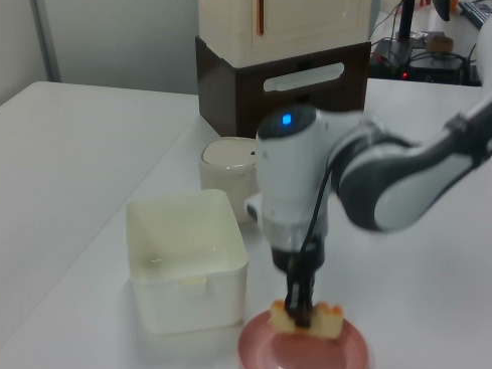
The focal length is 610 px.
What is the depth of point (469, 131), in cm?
65.8
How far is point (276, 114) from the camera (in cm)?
74.0
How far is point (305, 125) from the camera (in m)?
0.706
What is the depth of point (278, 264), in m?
0.847
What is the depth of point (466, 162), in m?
0.676
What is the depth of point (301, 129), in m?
0.704
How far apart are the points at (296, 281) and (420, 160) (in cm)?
25.4
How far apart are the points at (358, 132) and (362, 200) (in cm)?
10.0
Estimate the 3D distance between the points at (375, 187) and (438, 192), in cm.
7.6
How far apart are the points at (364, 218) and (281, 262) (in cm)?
17.5
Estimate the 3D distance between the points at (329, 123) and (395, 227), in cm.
14.6
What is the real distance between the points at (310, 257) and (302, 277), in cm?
3.3
